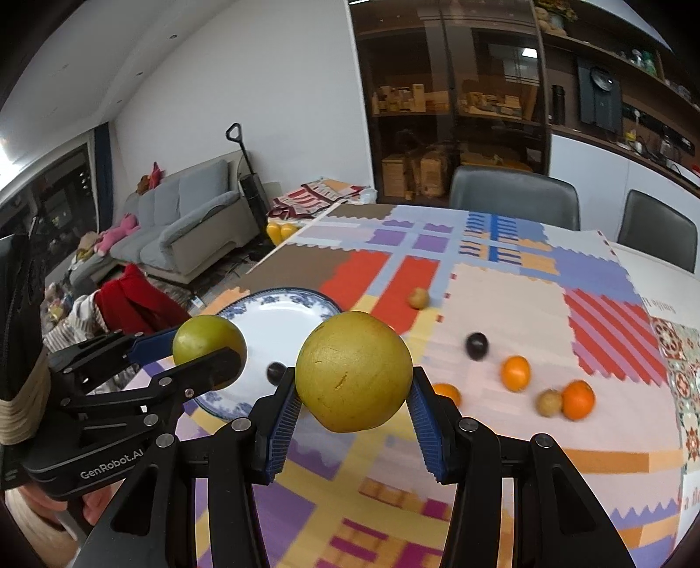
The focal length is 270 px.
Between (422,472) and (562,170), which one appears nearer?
(422,472)

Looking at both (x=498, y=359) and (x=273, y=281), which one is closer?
(x=498, y=359)

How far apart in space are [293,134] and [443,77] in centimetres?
109.8

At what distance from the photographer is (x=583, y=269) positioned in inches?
14.30

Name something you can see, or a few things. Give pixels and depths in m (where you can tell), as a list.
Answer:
- dark plum (276, 372)
- yellower fruit (353, 372): 0.088 m
- small brownish fruit (549, 402): 0.189 m

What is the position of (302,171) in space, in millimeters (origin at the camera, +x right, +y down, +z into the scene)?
(-369, -920, 1735)

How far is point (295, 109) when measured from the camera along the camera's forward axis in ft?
4.694

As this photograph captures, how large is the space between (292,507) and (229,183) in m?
2.307

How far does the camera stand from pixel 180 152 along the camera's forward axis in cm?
205.6

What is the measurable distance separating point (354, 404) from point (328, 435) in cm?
16.8

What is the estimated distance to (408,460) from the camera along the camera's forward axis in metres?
0.199

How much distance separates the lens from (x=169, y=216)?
2.241 metres

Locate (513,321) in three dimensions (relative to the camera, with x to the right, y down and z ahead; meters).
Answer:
(0.203, 0.026, 0.303)

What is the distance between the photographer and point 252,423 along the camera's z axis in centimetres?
7.5

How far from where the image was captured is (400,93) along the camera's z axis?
1.032 meters

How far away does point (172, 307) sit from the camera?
0.489 meters

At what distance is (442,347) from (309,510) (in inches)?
8.58

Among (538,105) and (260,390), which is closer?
(260,390)
